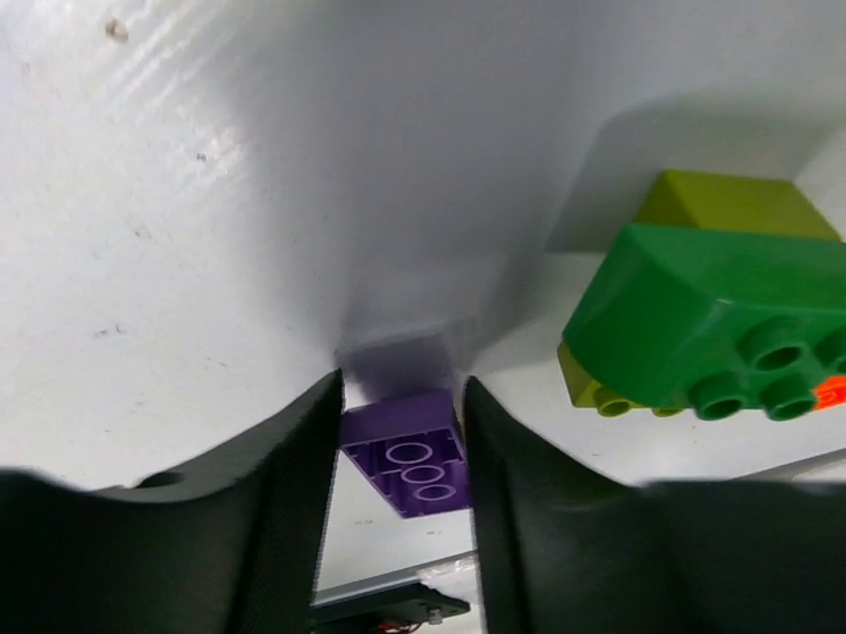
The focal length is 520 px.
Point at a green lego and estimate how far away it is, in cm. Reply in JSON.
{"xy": [711, 322], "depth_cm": 8.4}
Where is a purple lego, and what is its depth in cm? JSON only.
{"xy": [403, 441], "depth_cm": 14.5}
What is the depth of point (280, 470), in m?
0.08
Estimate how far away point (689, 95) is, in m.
0.09
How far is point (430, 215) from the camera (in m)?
0.11
